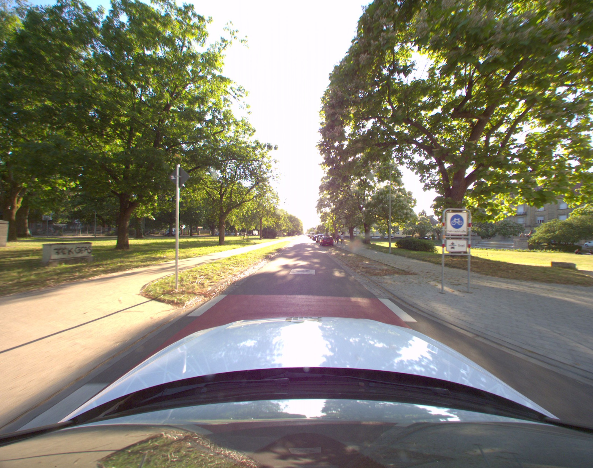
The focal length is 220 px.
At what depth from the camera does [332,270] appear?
953 centimetres

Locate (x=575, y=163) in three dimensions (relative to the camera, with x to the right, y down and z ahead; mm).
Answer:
(12164, -3023, 9801)

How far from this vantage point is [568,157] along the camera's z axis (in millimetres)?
10060

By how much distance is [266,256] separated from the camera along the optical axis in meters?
14.9

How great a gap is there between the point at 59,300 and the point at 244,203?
751 inches

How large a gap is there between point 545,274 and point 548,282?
1297mm

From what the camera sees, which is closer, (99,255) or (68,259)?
(68,259)

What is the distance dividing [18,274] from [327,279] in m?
8.82

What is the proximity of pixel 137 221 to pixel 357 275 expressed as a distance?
3244 inches

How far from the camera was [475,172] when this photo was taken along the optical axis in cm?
960

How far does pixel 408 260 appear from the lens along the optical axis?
42.9 ft

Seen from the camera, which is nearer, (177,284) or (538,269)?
(177,284)

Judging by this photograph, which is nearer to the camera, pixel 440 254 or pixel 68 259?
pixel 68 259

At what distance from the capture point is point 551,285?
653 centimetres

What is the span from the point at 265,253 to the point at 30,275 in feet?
39.3

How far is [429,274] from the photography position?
8.32 meters

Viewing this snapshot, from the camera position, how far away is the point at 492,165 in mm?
9119

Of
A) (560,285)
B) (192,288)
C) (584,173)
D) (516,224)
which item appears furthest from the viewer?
(516,224)

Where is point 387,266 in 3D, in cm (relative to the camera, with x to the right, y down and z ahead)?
(430, 164, 1096)

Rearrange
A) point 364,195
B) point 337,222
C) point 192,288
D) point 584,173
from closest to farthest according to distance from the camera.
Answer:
point 192,288, point 584,173, point 364,195, point 337,222

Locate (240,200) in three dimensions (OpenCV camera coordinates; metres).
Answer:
(-5.91, -3.11, 21.62)

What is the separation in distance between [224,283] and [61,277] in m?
4.31

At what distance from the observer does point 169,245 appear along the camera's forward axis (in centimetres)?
2087
